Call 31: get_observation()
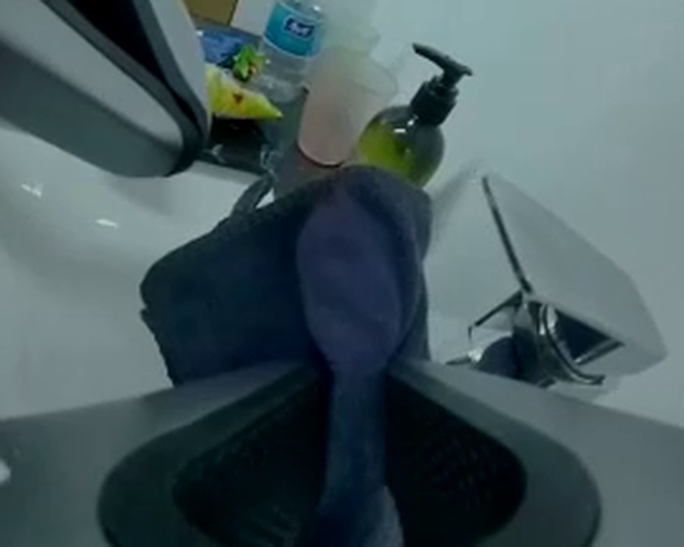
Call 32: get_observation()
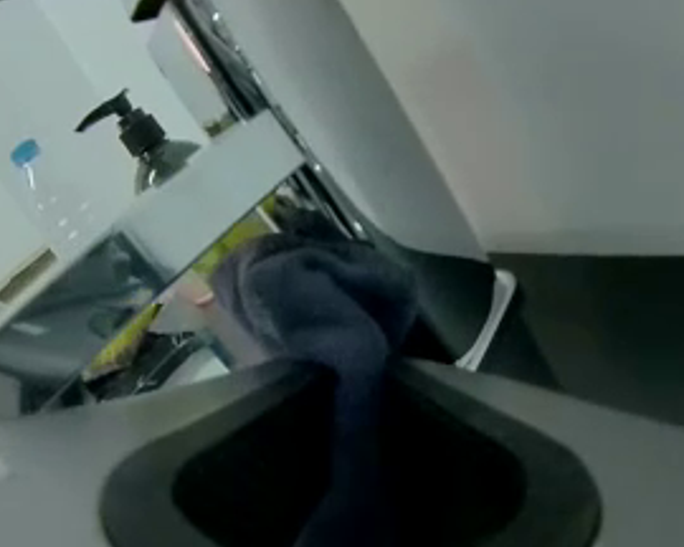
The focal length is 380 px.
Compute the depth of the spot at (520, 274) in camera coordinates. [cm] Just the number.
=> 15.5
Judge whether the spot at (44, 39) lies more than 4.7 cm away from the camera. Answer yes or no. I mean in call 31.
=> yes
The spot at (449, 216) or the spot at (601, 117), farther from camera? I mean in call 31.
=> spot at (449, 216)
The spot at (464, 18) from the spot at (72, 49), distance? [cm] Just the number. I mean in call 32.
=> 59.9
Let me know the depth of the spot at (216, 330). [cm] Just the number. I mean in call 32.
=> 30.3
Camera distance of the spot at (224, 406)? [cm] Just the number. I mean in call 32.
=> 8.1
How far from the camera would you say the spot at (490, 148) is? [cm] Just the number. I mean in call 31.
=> 26.7
